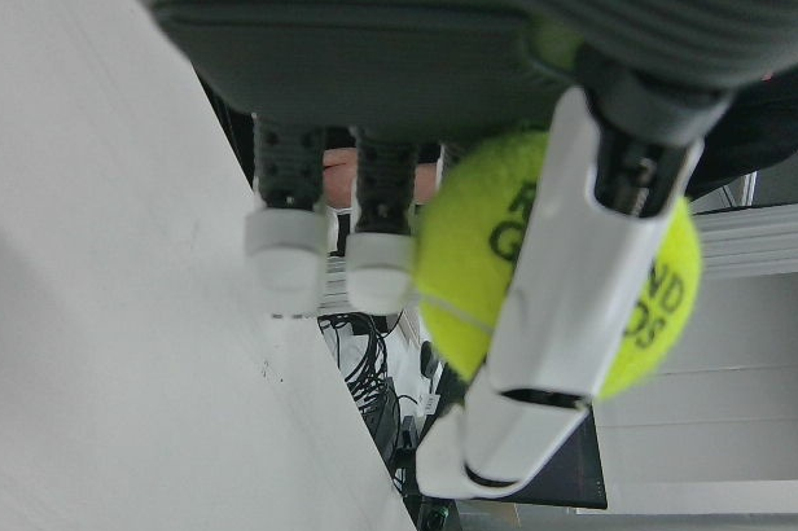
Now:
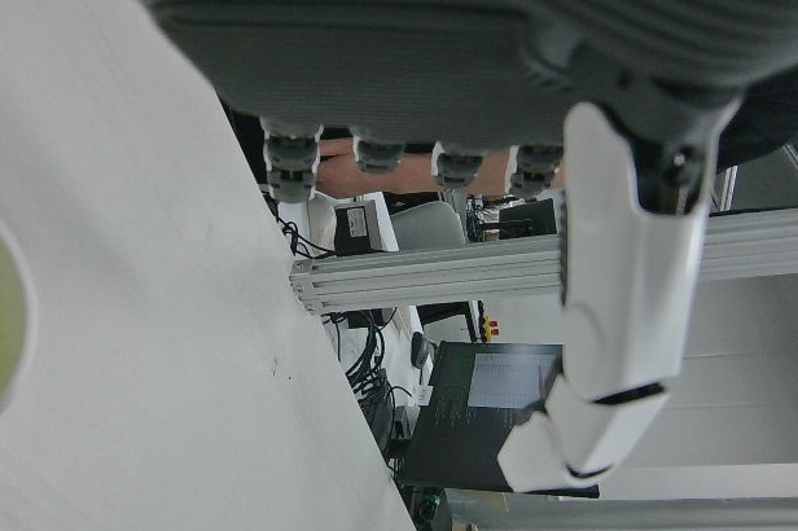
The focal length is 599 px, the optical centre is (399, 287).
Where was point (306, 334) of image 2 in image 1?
[300, 337]
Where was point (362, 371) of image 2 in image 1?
[363, 377]
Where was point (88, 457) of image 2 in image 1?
[56, 453]
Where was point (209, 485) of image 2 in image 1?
[191, 486]
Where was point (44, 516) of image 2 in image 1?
[5, 511]
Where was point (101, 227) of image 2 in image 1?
[76, 220]
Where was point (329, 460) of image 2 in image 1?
[326, 466]
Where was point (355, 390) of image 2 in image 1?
[357, 397]
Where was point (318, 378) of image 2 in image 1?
[313, 382]
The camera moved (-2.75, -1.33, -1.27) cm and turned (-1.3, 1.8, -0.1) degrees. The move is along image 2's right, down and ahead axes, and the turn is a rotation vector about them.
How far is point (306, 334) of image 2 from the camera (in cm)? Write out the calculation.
Same point in image 1: (300, 337)
Lens distortion: small
Corrected for the turn = (300, 337) rotated by (1.3, -1.8, 0.1) degrees = (281, 323)
Disparity in x = 281 - 306 = -25 px
Pixels from centre = 281 - 399 = -118 px
Depth = (focal length × move right - pixels from centre × move ahead) / disparity = (599 × (-2.75) - (-118) × (-1.27)) / (-25) = (-1647.25 - 149.86) / (-25) = -1797.11 / (-25) = 71.9 cm
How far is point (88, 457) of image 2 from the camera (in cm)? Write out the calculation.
Same point in image 1: (56, 453)
Lens distortion: small
Corrected for the turn = (56, 453) rotated by (1.3, -1.8, 0.1) degrees = (32, 441)
Disparity in x = 32 - 88 = -56 px
Pixels from centre = 32 - 399 = -367 px
Depth = (focal length × move right - pixels from centre × move ahead) / disparity = (599 × (-2.75) - (-367) × (-1.27)) / (-56) = (-1647.25 - 466.09) / (-56) = -2113.34 / (-56) = 37.7 cm
